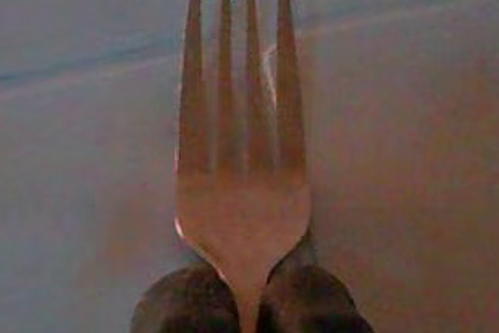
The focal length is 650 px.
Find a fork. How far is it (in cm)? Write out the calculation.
Pixel: (243, 188)
Opposite edges: (176, 223), (307, 223)
Size in the image = 307 - 176 = 131 px
Actual size ~ 2.3 cm
Distance from the camera = focal length * actual size / size in the image = 650 * 2.3 / 131 = 11.4 cm
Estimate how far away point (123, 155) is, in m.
0.117
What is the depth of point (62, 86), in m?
0.125
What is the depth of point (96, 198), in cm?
11.4
